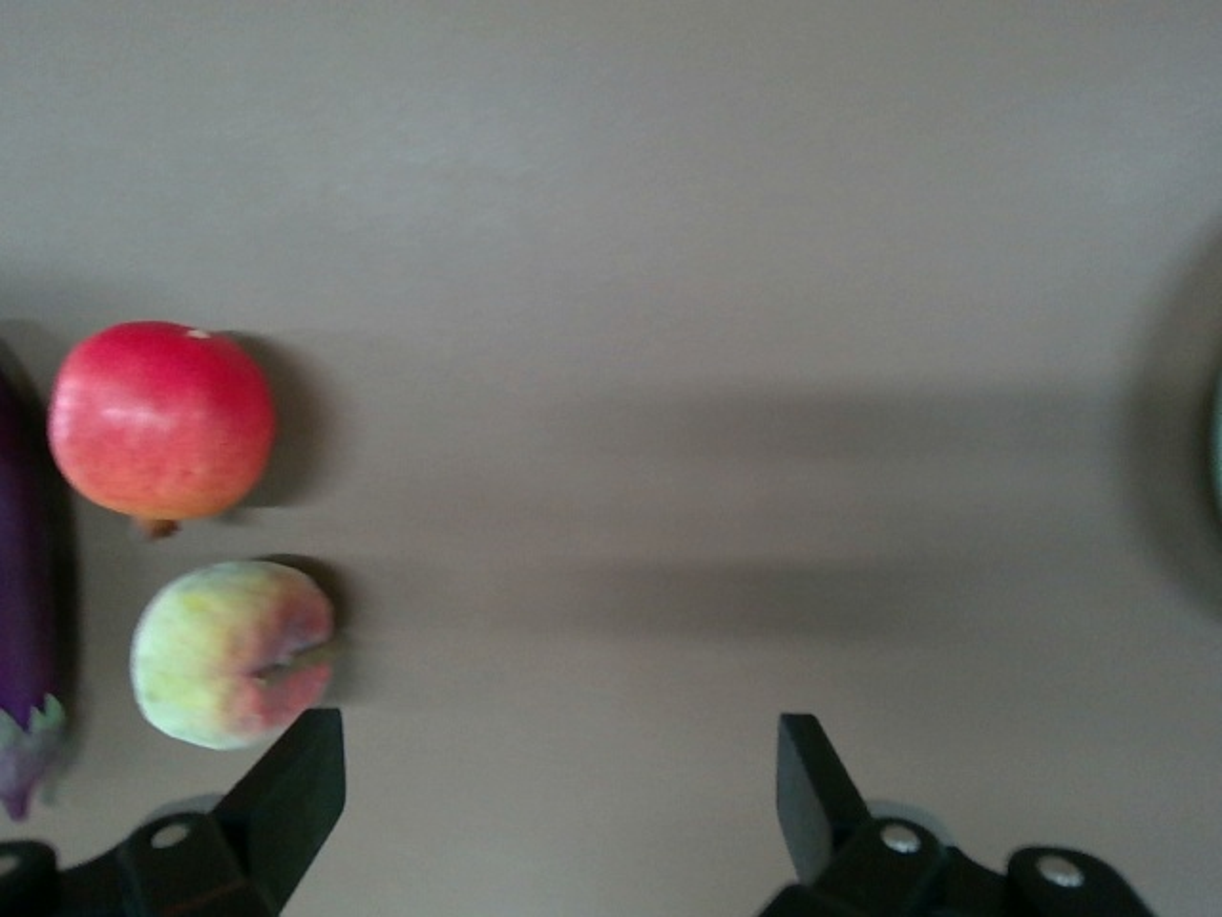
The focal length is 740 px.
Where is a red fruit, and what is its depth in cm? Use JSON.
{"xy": [163, 419], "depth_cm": 26.1}
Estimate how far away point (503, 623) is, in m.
0.345
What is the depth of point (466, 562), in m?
0.340
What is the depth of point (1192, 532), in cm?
31.4
